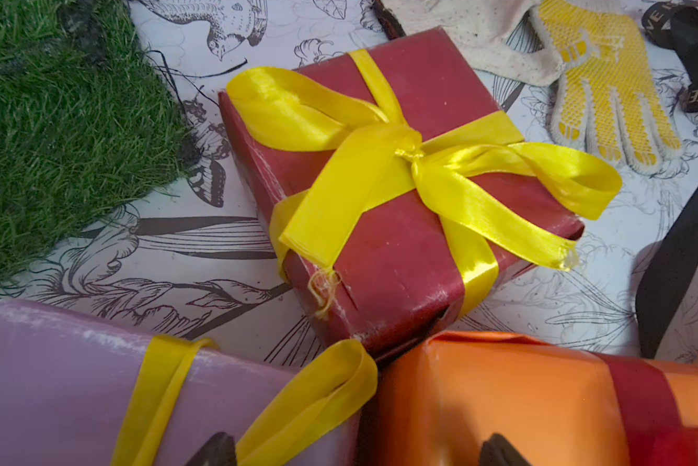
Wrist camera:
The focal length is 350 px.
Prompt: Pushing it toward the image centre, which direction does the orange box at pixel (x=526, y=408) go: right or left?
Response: left

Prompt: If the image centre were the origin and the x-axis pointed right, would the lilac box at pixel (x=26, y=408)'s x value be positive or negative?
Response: negative

